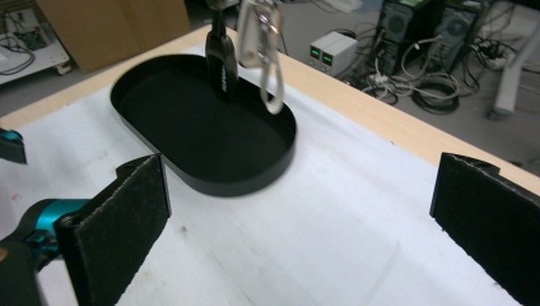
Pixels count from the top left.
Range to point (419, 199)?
About 11.2 inches
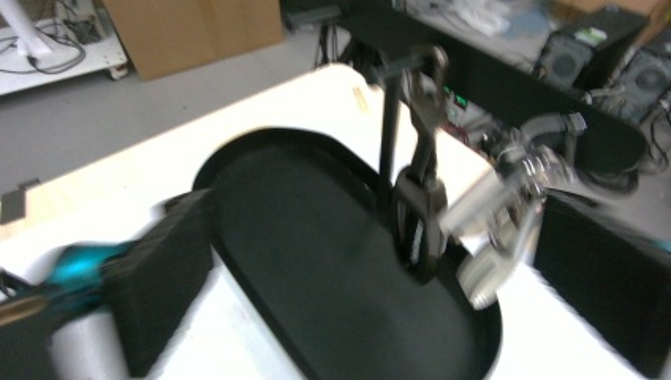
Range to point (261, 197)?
About 13.2 inches
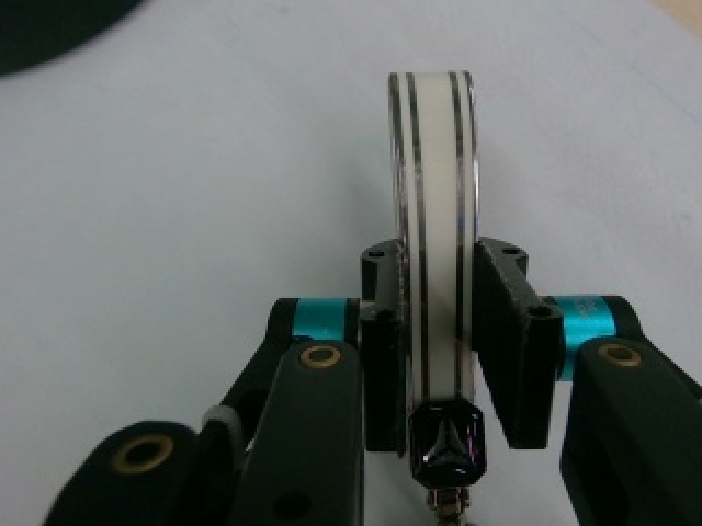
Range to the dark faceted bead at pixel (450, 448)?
About 3.4 inches
